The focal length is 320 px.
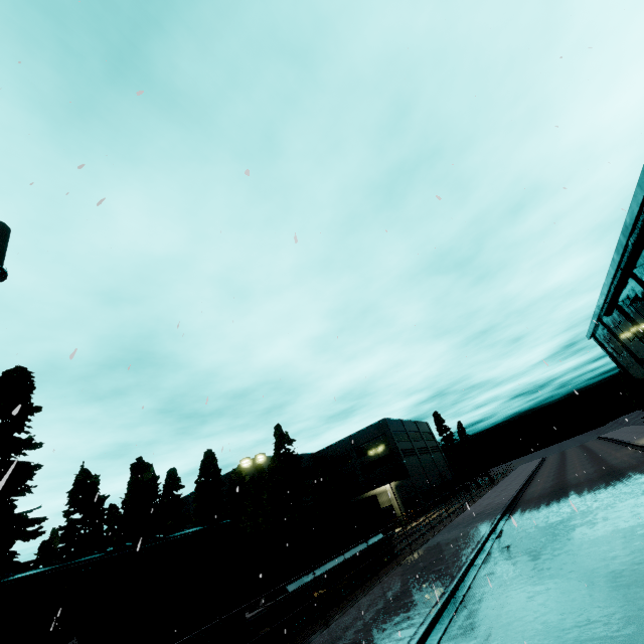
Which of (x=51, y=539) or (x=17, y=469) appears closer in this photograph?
(x=17, y=469)

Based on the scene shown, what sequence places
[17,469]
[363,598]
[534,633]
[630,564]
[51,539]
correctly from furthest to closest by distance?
[51,539] → [17,469] → [363,598] → [630,564] → [534,633]

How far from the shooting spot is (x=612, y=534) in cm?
1130

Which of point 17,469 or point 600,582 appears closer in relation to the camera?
point 600,582

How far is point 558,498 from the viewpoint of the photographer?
22.6 m

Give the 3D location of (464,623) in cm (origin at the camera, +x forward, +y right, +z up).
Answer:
(976, 431, -913)

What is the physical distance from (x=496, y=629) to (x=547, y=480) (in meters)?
32.8

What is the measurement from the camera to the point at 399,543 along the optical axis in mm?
27641

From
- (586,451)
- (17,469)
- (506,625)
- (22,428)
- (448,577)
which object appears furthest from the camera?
(586,451)

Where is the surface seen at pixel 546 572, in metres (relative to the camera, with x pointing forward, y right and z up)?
(11.13, 7.78, -8.65)

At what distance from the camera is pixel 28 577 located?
8719 millimetres

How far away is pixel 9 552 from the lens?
52.0 feet

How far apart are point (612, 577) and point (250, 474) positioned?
4822 cm

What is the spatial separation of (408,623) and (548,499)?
759 inches

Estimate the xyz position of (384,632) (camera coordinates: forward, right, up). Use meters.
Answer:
(10.59, 2.07, -10.21)

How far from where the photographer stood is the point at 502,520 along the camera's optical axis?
72.8 ft

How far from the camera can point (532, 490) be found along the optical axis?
31125mm

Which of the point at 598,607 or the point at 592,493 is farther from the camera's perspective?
the point at 592,493

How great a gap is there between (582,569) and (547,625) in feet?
11.9

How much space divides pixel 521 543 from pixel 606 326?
1862 inches

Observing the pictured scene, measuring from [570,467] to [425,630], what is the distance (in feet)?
128

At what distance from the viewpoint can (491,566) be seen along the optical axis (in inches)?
552

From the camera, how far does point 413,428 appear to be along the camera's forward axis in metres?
66.2
